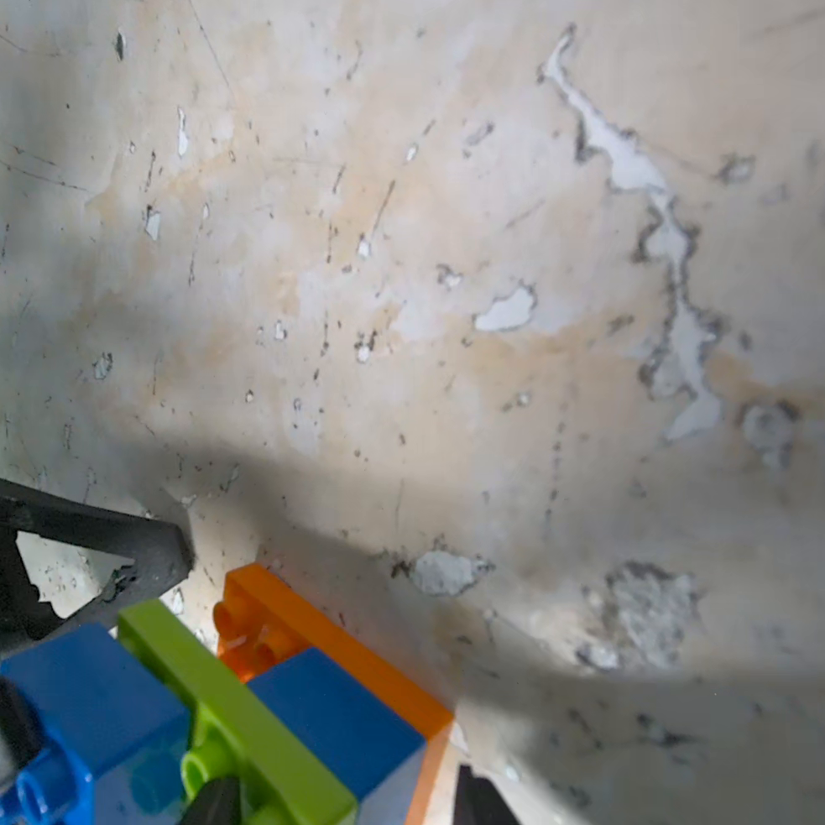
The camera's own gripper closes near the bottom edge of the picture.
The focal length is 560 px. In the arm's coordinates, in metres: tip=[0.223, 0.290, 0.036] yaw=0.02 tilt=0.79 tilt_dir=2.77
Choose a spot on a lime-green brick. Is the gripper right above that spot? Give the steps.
Lime-green brick: at (299, 821)
Where the gripper would land: (332, 811)
Gap right in the picture ≈ 0.002 m
Gap up in the picture ≈ 0.006 m
Picture right, in the arm's axes = (cos(yaw), sin(yaw)) = (cos(0.02), sin(0.02)) = (1.000, 0.020)
Picture up, in the arm's axes = (-sin(yaw), cos(yaw)) = (-0.020, 1.000)
Move = gap right * picture right + gap up * picture up = 0.002 * (1.000, 0.020) + 0.006 * (-0.020, 1.000) = (0.002, 0.006) m
New position = tip + move = (0.223, 0.290) + (0.002, 0.006) = (0.225, 0.296) m
Distance to move = sqrt(0.002^2 + 0.006^2) = 0.006 m
Lined up (within 0.02 m)? 0.006 < 0.02, so yes
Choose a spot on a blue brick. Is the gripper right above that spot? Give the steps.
Blue brick: at (343, 723)
Where the gripper would land: (332, 811)
Gap right in the picture ≈ -0.005 m
Gap up in the picture ≈ 0.010 m
Picture right, in the arm's axes = (cos(yaw), sin(yaw)) = (cos(0.02), sin(0.02)) = (1.000, 0.020)
Picture up, in the arm's axes = (-sin(yaw), cos(yaw)) = (-0.020, 1.000)
Move = gap right * picture right + gap up * picture up = -0.005 * (1.000, 0.020) + 0.010 * (-0.020, 1.000) = (-0.005, 0.010) m
New position = tip + move = (0.223, 0.290) + (-0.005, 0.010) = (0.218, 0.300) m
Distance to move = sqrt((-0.005)^2 + 0.010^2) = 0.011 m
Lined up (within 0.02 m)? 0.011 < 0.02, so yes
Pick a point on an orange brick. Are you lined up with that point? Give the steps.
Orange brick: at (270, 624)
Where the gripper would land: (332, 811)
Gap right in the picture ≈ -0.035 m
Gap up in the picture ≈ 0.017 m
Picture right, in the arm's axes = (cos(yaw), sin(yaw)) = (cos(0.02), sin(0.02)) = (1.000, 0.020)
Picture up, in the arm's axes = (-sin(yaw), cos(yaw)) = (-0.020, 1.000)
Move = gap right * picture right + gap up * picture up = -0.035 * (1.000, 0.020) + 0.017 * (-0.020, 1.000) = (-0.035, 0.016) m
New position = tip + move = (0.223, 0.290) + (-0.035, 0.016) = (0.188, 0.306) m
Distance to move = sqrt((-0.035)^2 + 0.016^2) = 0.038 m
Lined up (within 0.02 m)? 0.038 >= 0.02, so no
